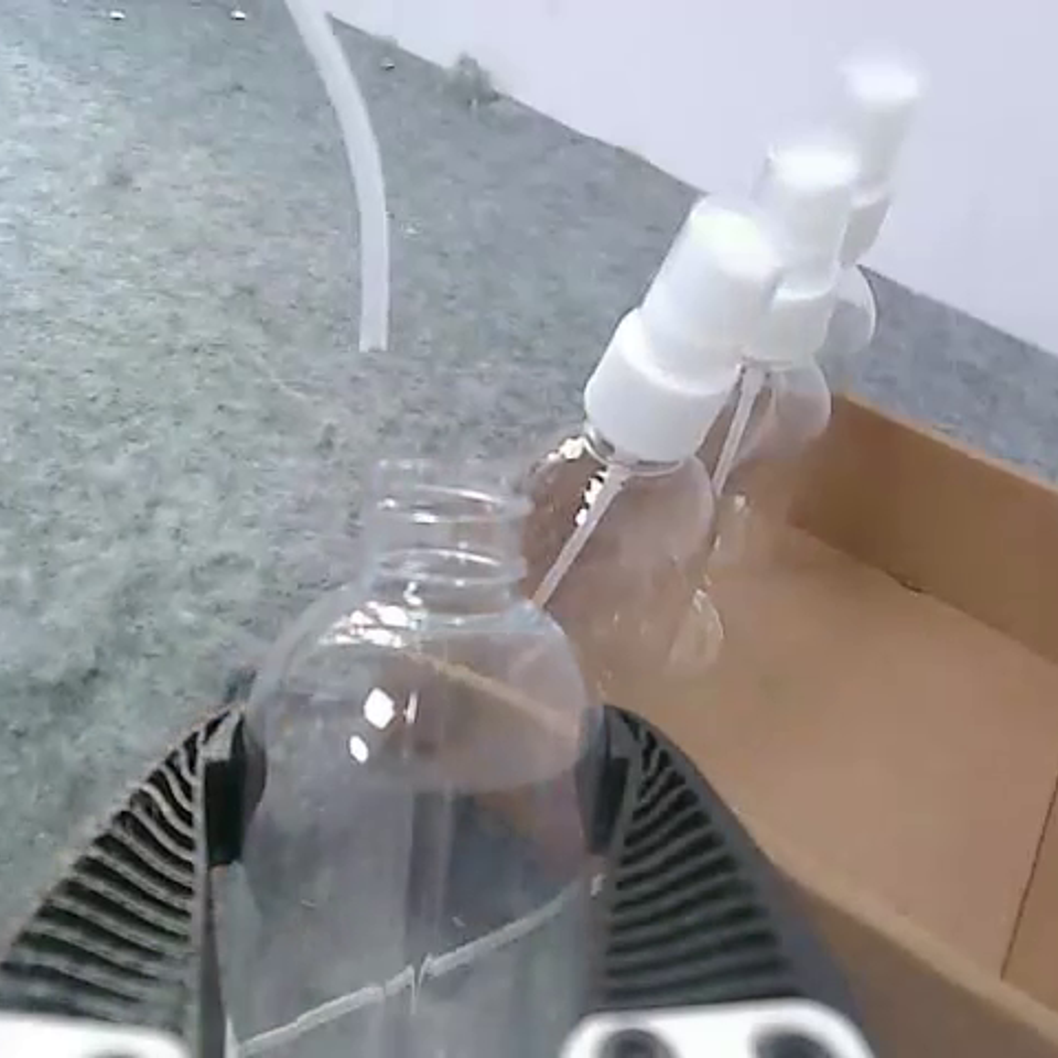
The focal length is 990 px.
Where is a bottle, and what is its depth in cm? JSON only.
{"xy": [406, 898], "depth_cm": 11.5}
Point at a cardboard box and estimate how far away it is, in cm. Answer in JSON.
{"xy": [915, 717], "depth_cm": 27.2}
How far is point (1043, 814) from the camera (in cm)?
25.5
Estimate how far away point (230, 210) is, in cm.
39.7
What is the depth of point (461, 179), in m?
0.433
